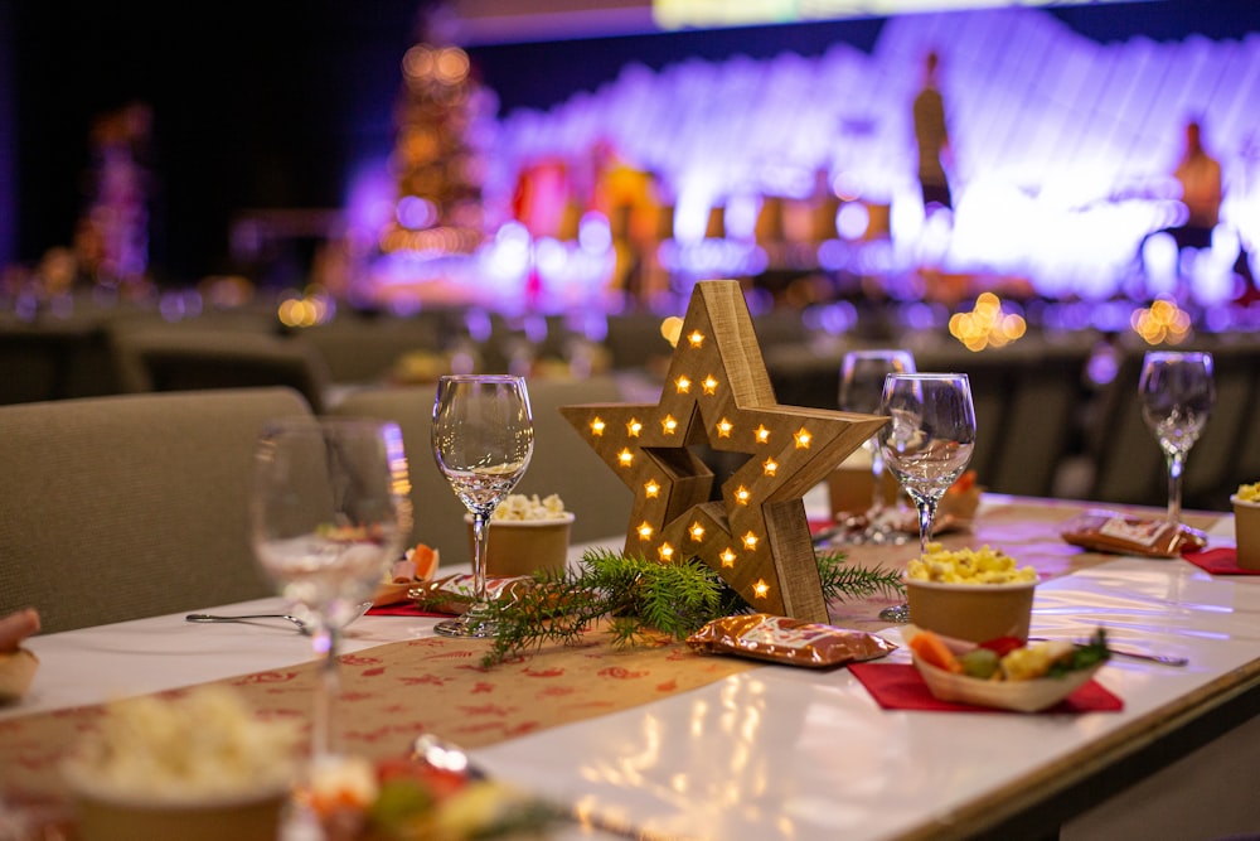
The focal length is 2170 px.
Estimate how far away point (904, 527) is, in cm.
218.4
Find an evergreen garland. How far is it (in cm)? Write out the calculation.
Location: (640, 602)
Edge pixels: (421, 605), (897, 571)
Size in the image = √((897 − 421)² + (605 − 571)²) = 477 px
True size ≈ 36.8 cm
Distance from the camera = focal length × true size / size in the image = 2170 × 36.8 / 477 = 167.4 cm
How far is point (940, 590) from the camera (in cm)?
157.7
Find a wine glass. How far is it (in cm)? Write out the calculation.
Location: (328, 528)
Edge pixels: (320, 760), (333, 417)
Size in the image = √((333 − 320)² + (760 − 417)²) = 343 px
True size ≈ 20.4 cm
Distance from the camera = focal length × true size / size in the image = 2170 × 20.4 / 343 = 129.1 cm
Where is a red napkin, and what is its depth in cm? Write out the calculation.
Location: (920, 696)
Edge pixels: (854, 676), (1122, 706)
Size in the image = √((1122 − 854)² + (706 − 676)²) = 270 px
True size ≈ 18.6 cm
Distance from the camera = focal length × true size / size in the image = 2170 × 18.6 / 270 = 149.5 cm
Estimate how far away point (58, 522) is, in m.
1.96
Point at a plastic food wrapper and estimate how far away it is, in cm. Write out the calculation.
Location: (788, 641)
Edge pixels: (687, 638), (893, 648)
Size in the image = √((893 − 687)² + (648 − 638)²) = 206 px
True size ≈ 15.2 cm
Distance from the camera = focal length × true size / size in the image = 2170 × 15.2 / 206 = 160.1 cm
